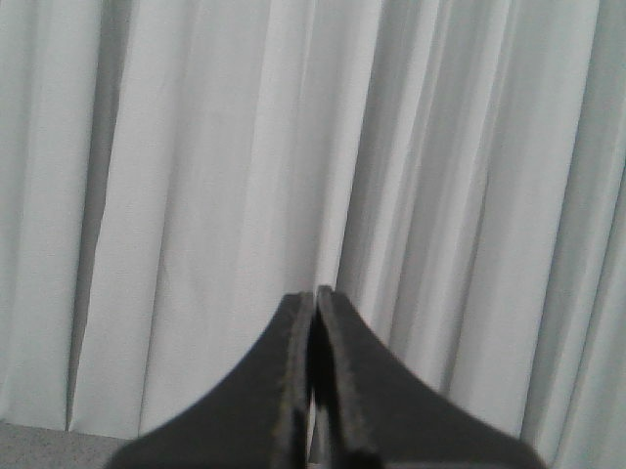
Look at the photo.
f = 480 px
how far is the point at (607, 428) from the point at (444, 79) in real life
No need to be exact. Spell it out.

Sixty-three centimetres.

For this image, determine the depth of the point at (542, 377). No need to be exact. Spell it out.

Seventy-four centimetres.

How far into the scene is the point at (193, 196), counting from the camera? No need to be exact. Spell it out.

Sixty-six centimetres.

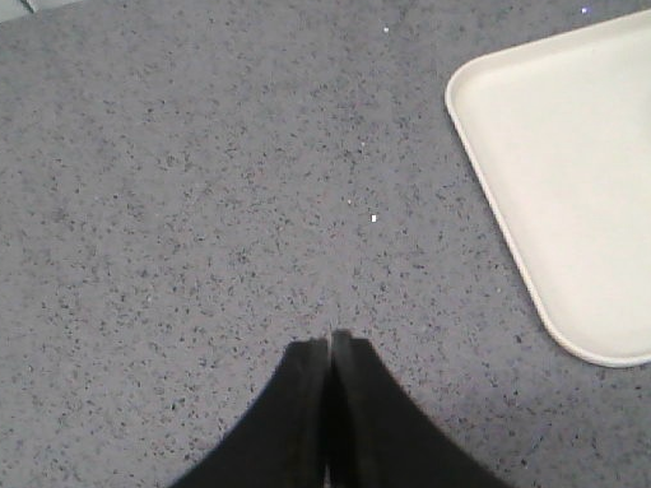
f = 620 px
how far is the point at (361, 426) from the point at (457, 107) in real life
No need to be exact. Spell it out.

Thirty-four centimetres.

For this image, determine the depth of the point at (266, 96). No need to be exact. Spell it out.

Forty-five centimetres.

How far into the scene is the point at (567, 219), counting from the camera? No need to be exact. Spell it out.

Thirty-five centimetres.

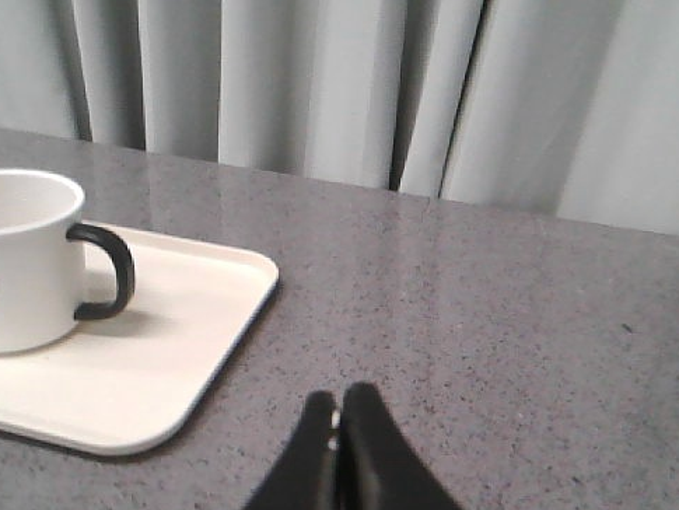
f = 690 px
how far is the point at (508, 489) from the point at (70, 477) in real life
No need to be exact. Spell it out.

Twenty-two centimetres.

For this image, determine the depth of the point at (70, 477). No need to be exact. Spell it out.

Thirty-four centimetres.

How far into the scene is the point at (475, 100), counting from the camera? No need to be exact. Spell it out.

Sixty-four centimetres.

